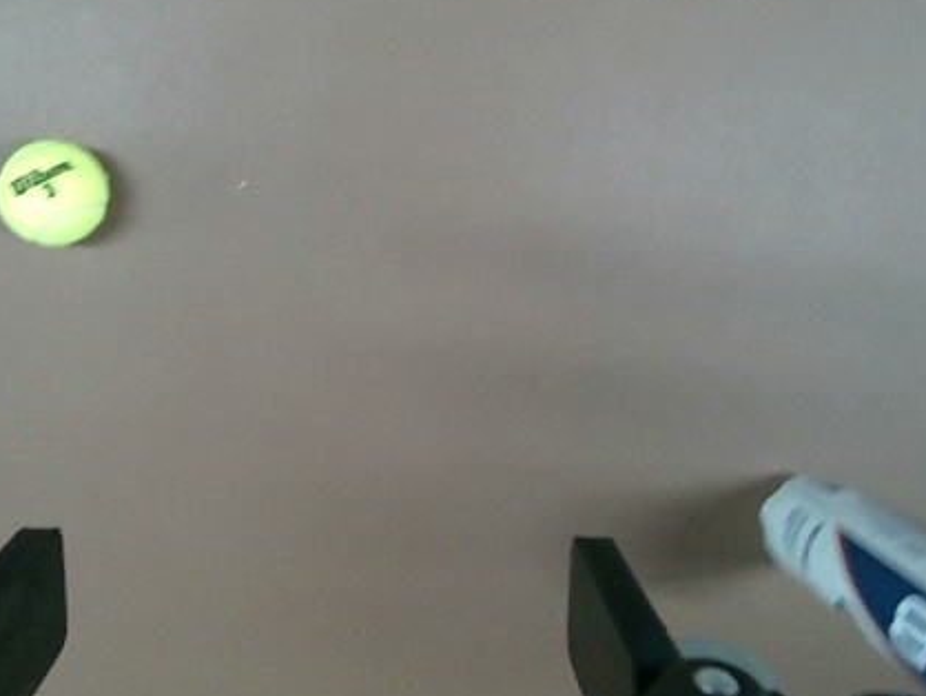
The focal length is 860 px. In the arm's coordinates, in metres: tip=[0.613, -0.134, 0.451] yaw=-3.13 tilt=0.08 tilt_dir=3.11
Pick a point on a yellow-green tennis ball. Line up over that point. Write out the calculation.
Yellow-green tennis ball: pixel (52, 185)
Spot straight below the gripper: (308, 290)
Error right in the image ≈ -0.158 m
Error up in the image ≈ 0.079 m
Image right, in the arm's axes = (cos(yaw), sin(yaw)) = (cos(-3.13), sin(-3.13)) = (-1.000, -0.012)
Image up, in the arm's axes = (-sin(yaw), cos(yaw)) = (0.012, -1.000)
Move = error right · image right + error up · image up = -0.158 · (-1.000, -0.012) + 0.079 · (0.012, -1.000) = (0.159, -0.077) m
Goal = tip + move = (0.613, -0.134) + (0.159, -0.077) = (0.772, -0.211) m
Length of the move = √(0.159² + (-0.077)²) = 0.177 m
Already lined up (within 0.02 m)? 0.177 ≥ 0.02, so no
